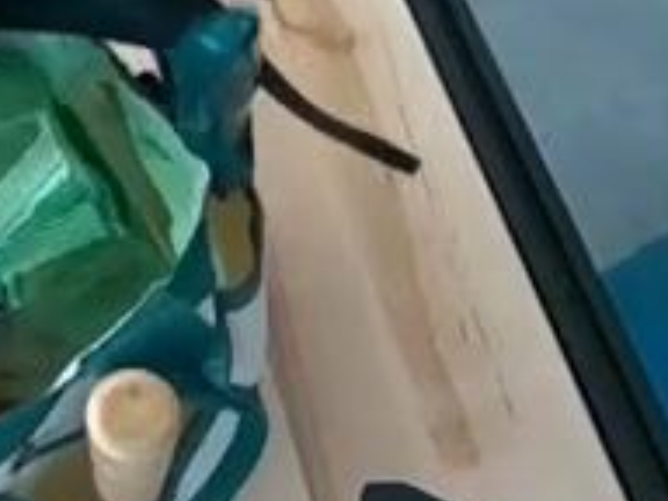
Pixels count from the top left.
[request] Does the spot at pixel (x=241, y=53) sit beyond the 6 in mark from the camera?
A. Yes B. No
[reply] A.
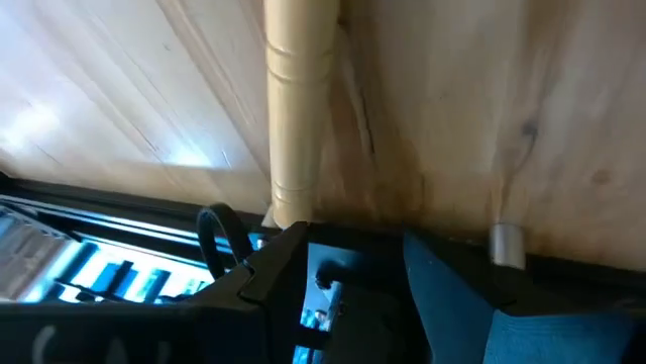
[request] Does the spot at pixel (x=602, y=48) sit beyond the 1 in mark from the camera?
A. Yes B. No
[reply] A.
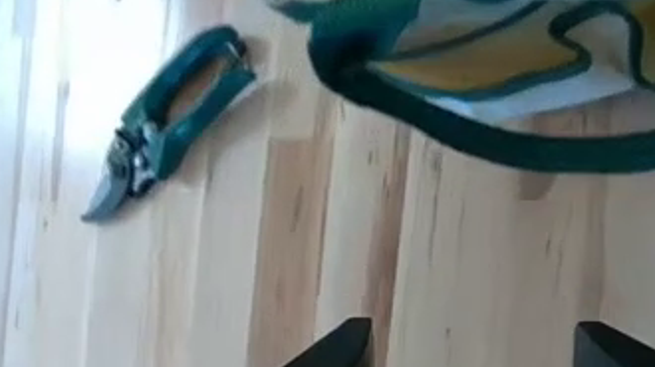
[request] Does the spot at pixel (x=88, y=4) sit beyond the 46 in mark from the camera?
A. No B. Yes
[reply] A.
